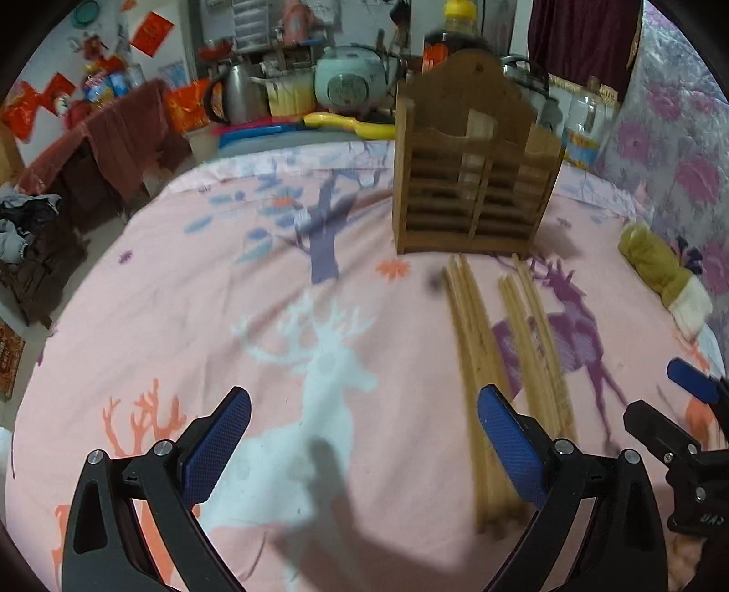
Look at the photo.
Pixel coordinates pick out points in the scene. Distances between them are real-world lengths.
The distance of the spot at <435, 380> from the spot at <161, 367> is about 20 centimetres.
From where the picture was taken, the spot at <490, 504> is about 12 centimetres away.
In camera coordinates, the spot at <233, 237> has a depth of 27 centimetres.
The estimated depth of the spot at <392, 288> from the camera is 22 centimetres.
The camera sees the spot at <408, 97> at a depth of 19 centimetres.
In this image, the depth of the spot at <161, 367> is roughly 17 centimetres.
From the lens, the spot at <435, 380> is about 17 centimetres away.
The spot at <342, 231> is at a depth of 27 centimetres.
